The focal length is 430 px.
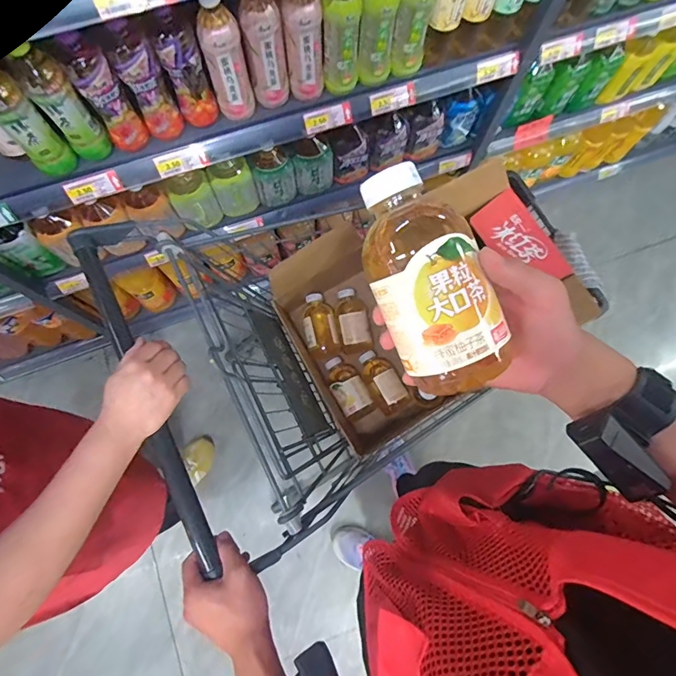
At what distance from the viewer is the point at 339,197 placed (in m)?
1.197

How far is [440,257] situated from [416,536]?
38.2 cm

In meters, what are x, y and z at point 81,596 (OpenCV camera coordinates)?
(-0.440, 0.444, 0.732)

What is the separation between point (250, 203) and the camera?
1.033 m

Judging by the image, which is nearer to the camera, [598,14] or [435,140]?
[598,14]

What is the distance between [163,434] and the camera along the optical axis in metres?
0.521

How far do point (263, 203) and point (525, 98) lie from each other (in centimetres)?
70.5

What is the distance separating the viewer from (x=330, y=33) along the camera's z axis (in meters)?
0.719

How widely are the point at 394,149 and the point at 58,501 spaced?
971 mm

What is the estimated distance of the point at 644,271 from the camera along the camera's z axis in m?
1.597

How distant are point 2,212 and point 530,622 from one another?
3.229 feet

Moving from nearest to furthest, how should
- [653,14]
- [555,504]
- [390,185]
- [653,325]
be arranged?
1. [390,185]
2. [555,504]
3. [653,14]
4. [653,325]

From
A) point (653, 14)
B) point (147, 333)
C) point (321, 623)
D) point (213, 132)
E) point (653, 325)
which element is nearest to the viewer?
point (213, 132)

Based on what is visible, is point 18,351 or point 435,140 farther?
point 18,351

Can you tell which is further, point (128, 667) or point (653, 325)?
point (653, 325)

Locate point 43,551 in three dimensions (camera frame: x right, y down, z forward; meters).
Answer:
(-0.306, 0.222, 0.442)

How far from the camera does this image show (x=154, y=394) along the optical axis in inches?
19.77

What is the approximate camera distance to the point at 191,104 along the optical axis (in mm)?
758

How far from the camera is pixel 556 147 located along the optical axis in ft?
4.386

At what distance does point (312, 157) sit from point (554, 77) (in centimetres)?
62.7

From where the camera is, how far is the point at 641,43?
3.309 ft

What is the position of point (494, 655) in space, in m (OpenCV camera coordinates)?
(0.108, 0.219, 0.294)

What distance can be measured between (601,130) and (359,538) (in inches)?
57.68
